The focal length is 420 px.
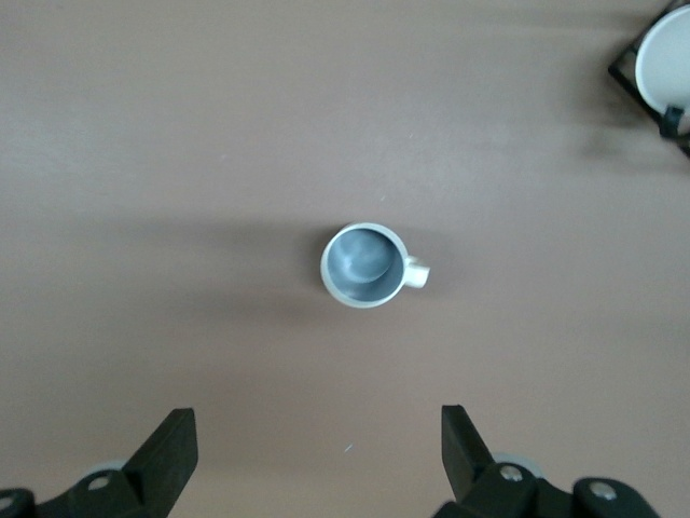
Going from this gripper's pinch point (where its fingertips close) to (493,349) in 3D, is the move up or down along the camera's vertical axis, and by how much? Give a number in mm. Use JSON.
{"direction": "down", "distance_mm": 49}

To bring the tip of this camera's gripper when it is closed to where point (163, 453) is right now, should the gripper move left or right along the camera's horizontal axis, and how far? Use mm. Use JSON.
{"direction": "left", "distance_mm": 44}

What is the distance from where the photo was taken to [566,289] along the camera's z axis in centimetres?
49.8

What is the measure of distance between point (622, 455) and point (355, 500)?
13.83 inches

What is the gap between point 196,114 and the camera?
475 mm

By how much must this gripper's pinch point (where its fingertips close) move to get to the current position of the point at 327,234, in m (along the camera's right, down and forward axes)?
(-0.013, -0.090, 0.331)

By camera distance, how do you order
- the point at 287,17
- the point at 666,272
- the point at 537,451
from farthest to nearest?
1. the point at 537,451
2. the point at 666,272
3. the point at 287,17

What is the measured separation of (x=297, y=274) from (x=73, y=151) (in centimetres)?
29.8

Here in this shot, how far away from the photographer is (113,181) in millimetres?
489

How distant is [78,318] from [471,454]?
548 millimetres

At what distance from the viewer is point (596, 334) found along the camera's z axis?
1.661 feet

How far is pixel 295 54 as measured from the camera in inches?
18.17

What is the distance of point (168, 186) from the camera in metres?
0.489

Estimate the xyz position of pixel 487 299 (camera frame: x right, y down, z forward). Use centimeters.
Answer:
(16.9, 4.7, 50.2)

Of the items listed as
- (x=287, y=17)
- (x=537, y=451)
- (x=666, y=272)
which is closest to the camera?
(x=287, y=17)

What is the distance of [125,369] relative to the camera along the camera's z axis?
52.8cm

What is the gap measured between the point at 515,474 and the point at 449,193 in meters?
0.410

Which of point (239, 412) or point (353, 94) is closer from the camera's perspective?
point (353, 94)

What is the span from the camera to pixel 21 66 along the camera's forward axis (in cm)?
47.0

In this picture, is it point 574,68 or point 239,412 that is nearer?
point 574,68

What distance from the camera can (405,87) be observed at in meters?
0.465

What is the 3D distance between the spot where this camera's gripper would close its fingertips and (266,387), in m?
0.388

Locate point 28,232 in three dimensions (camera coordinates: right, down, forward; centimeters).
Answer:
(-38.7, -3.4, 50.1)

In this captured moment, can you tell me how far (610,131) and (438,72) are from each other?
0.676ft

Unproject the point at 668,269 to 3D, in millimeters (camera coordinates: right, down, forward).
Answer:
(382, 10, 491)

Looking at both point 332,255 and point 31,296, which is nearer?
point 332,255

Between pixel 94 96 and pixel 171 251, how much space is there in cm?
19.6
